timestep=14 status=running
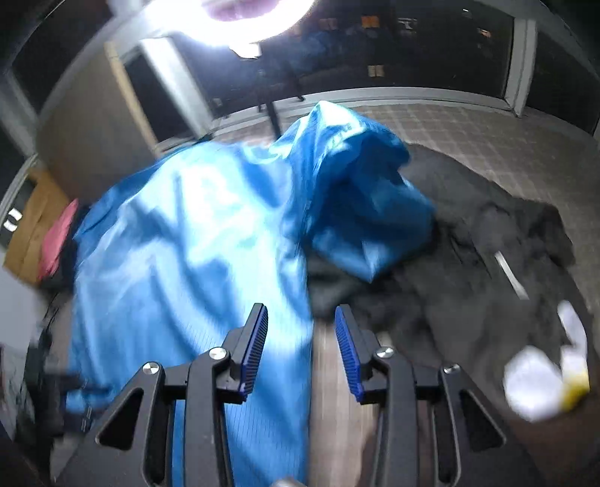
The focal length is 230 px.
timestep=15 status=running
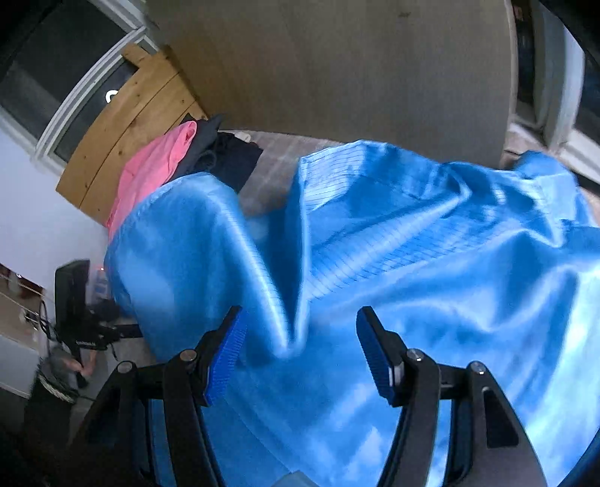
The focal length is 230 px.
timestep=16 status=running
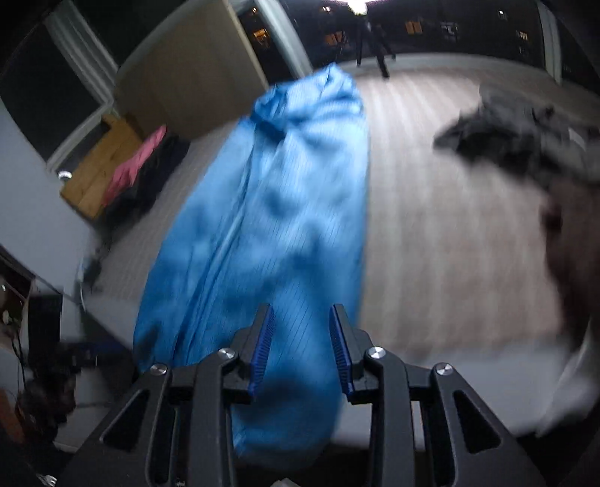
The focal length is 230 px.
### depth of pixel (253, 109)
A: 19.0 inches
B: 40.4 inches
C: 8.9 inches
A

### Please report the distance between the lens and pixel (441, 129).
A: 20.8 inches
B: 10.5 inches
B

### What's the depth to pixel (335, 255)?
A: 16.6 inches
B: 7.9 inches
B

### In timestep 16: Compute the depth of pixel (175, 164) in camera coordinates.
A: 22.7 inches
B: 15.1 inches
A

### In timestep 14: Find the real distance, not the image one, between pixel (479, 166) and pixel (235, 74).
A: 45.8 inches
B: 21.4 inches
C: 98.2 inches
B

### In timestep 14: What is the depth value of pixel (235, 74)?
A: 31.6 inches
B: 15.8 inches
B

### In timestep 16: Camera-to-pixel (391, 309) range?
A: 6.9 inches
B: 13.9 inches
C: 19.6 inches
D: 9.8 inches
A

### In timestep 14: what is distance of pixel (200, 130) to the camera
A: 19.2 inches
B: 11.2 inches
A

